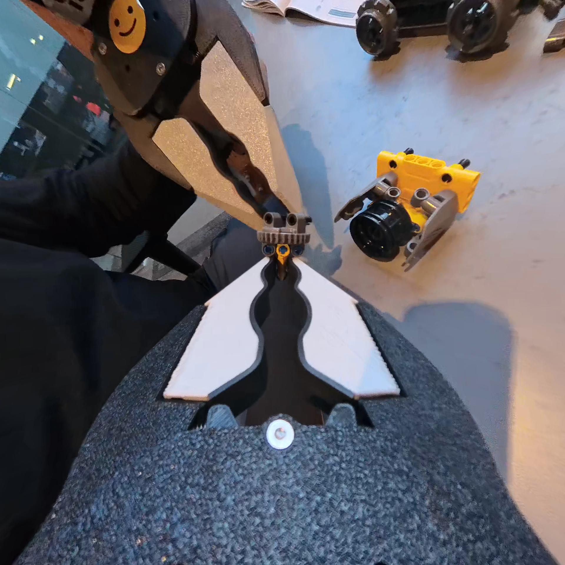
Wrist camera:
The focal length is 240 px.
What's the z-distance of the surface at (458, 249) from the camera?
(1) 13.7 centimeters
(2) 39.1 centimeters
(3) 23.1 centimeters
(1)
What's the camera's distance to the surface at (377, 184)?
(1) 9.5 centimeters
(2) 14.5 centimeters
(2)
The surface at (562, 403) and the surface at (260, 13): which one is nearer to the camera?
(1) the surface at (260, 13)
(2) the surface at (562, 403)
(2)
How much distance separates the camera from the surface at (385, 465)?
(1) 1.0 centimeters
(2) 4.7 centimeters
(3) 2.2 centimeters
(2)
